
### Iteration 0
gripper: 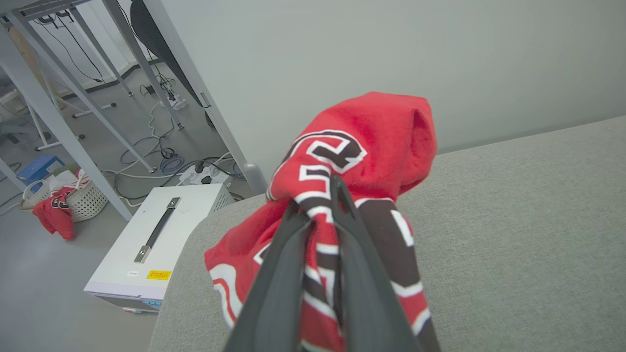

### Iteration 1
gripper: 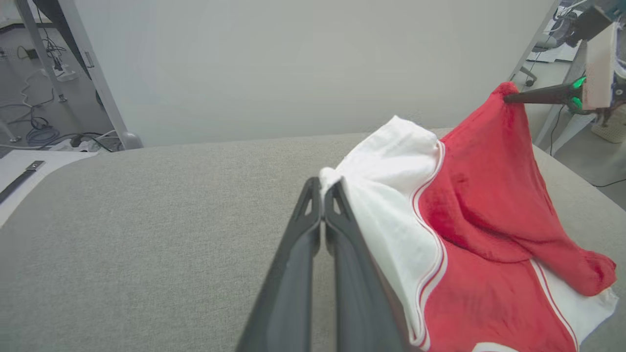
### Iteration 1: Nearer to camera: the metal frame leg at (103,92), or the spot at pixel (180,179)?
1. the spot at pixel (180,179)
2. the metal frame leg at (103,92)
1.

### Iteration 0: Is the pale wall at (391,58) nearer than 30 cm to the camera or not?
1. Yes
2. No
2.

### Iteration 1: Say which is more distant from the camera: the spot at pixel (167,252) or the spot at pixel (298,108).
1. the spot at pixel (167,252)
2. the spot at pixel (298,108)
2.

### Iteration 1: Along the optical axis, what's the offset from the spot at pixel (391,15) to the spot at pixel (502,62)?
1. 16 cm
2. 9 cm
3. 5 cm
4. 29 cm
1.

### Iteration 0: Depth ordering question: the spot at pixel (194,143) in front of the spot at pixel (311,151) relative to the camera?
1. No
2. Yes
1.

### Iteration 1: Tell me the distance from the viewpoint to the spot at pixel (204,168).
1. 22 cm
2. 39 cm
2.

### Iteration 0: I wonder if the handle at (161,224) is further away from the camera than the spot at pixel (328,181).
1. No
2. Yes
2.

